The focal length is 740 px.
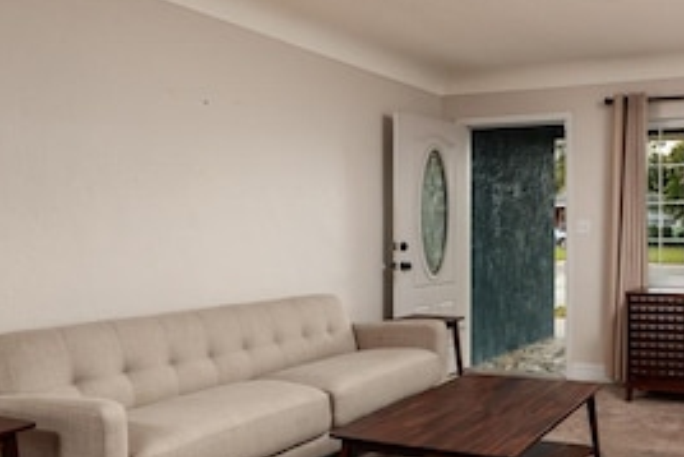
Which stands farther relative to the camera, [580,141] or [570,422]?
[580,141]

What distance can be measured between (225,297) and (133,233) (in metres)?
0.66

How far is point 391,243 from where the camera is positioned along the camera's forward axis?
5.33 meters

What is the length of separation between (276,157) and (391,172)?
111 cm

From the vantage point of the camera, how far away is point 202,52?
409 cm

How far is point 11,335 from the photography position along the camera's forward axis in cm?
305

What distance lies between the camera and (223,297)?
4.18 meters

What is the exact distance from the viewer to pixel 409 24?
4.55 metres

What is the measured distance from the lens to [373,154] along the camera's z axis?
17.3ft

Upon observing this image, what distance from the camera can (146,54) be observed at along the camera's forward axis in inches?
150

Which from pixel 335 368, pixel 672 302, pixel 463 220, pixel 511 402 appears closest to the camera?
pixel 511 402

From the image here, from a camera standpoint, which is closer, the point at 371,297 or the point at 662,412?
the point at 662,412

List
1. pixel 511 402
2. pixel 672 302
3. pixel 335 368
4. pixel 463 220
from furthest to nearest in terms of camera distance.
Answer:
1. pixel 463 220
2. pixel 672 302
3. pixel 335 368
4. pixel 511 402

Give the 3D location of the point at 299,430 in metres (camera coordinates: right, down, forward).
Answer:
(-0.15, 0.82, 3.13)

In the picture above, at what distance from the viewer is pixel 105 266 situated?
3617mm

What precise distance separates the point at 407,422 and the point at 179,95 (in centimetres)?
204

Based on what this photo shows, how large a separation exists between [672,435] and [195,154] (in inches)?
116

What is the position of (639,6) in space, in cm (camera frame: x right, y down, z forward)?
(165, -125, 386)

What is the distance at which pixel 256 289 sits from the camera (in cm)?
438

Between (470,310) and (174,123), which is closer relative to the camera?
(174,123)

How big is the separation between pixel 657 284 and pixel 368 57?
265cm

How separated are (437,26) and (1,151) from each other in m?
2.46

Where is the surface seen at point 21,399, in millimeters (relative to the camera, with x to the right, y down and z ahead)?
(-991, 558, 2715)
